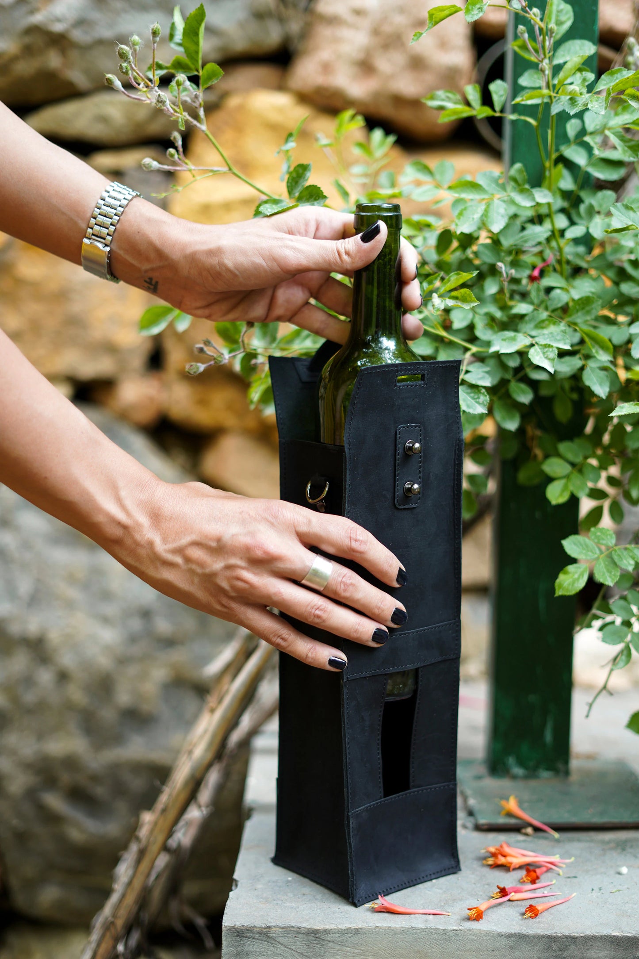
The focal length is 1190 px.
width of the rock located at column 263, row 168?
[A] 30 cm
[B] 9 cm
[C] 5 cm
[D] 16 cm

A

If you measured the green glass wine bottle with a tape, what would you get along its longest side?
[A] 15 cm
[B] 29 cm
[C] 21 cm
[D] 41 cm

B

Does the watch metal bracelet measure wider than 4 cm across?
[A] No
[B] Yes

A

